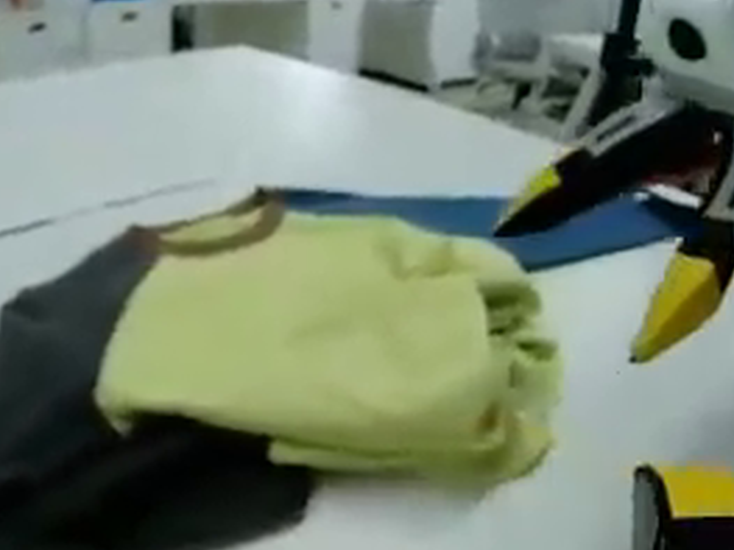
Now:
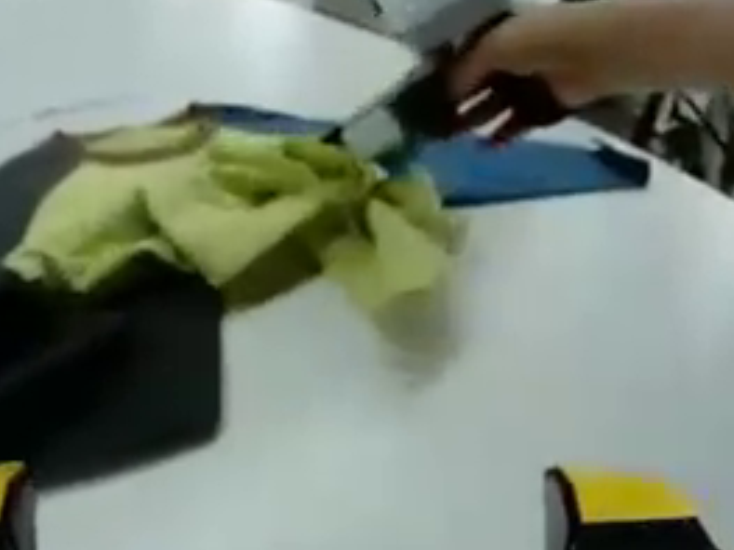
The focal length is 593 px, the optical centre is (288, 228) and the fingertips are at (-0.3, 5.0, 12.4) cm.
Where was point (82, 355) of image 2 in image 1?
[176, 446]
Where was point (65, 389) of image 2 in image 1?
[161, 478]
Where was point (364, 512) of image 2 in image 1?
out of view
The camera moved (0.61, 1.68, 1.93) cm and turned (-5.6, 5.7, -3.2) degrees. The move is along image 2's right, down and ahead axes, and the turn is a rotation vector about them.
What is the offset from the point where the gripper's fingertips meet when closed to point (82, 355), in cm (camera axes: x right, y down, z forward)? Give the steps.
Match in image 1: (176, 446)
Lens distortion: too large to triangulate
Depth by eye ≈ 23.6 cm
Right of the camera ≈ -8.7 cm
Down from the camera ≈ 5.4 cm
From the fingertips = (right, down, depth) - fingertips = (-8.7, 5.4, 23.6) - (-0.3, 5.0, 12.4) = (-8.4, 0.4, 11.2) cm
Would closing now pinch that exact spot? no
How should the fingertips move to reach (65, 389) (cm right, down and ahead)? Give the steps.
Match in image 1: (161, 478)
Lens distortion: too large to triangulate
Depth by eye ≈ 22.0 cm
Right of the camera ≈ -8.9 cm
Down from the camera ≈ 6.5 cm
From the fingertips = (right, down, depth) - fingertips = (-8.9, 6.5, 22.0) - (-0.3, 5.0, 12.4) = (-8.6, 1.5, 9.6) cm
Would closing now pinch that exact spot? no
